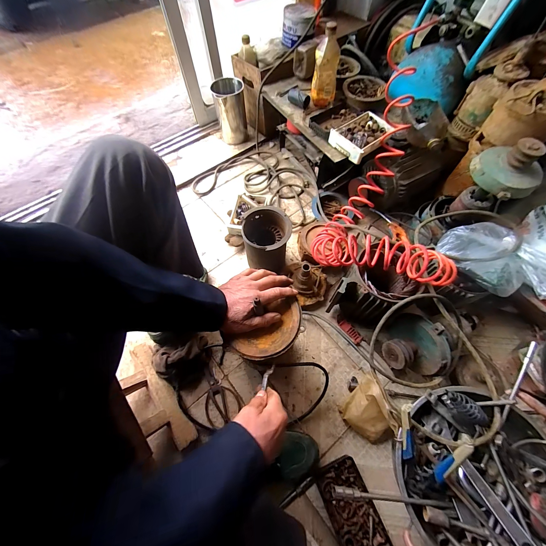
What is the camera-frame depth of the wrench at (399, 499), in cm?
46.1
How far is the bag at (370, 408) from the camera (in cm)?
59.0
